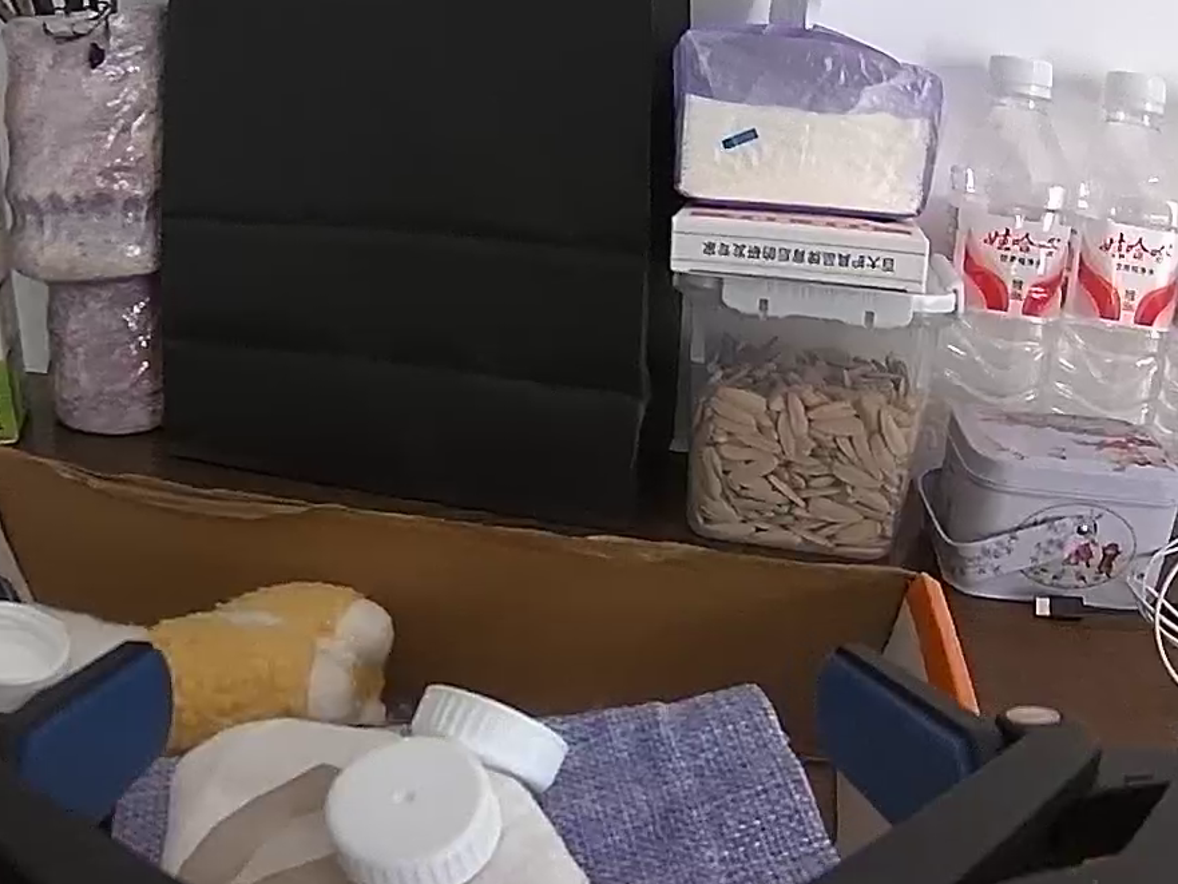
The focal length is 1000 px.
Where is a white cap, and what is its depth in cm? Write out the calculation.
Position in the image: (499, 734)
Endpoints: (420, 700), (559, 767)
Size in the image = √((559 - 420)² + (767 - 700)²) = 154 px
Real size ≈ 2.9 cm
Depth = focal length · real size / size in the image = 1000 · 2.9 / 154 = 18.8 cm
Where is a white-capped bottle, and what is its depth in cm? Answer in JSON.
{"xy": [1131, 233], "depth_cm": 39.9}
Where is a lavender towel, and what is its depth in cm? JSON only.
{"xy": [685, 807], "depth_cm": 17.7}
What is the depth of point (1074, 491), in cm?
36.2
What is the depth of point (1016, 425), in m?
0.403
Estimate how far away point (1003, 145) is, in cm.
42.6
